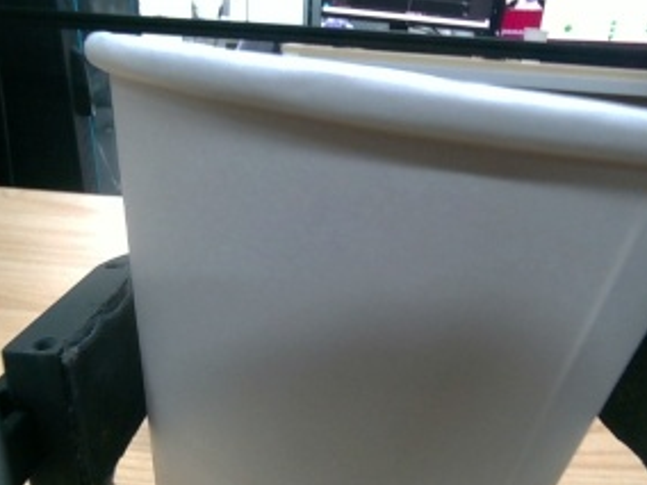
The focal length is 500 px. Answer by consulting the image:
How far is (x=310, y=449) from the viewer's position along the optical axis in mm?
63

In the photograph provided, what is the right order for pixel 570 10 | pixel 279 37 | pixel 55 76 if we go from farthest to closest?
pixel 570 10
pixel 55 76
pixel 279 37

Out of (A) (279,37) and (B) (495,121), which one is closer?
(B) (495,121)

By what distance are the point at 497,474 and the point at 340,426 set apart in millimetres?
22

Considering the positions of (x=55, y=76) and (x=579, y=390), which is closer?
(x=579, y=390)

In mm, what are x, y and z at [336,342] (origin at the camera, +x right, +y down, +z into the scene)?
(1, 11, 55)

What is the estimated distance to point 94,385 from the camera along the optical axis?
0.07 meters

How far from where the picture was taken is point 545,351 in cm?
5.5

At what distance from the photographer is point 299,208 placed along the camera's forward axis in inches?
1.94

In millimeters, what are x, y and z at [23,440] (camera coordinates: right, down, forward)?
(-38, 25, 62)

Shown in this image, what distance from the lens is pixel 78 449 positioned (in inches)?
2.58

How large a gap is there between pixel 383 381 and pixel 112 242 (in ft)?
1.16

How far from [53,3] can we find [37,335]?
1.51 m

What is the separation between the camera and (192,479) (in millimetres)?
73

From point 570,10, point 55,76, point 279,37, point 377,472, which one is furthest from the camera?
point 570,10

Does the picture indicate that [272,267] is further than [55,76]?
No

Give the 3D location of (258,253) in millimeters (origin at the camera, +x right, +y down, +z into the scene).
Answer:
(-7, 1, 53)

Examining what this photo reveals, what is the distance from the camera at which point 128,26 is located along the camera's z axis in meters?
1.10

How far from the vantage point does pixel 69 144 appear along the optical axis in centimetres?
144.5

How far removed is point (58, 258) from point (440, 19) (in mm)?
1713

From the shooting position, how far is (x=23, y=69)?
1.28 m

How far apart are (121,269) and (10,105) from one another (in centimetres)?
147.0
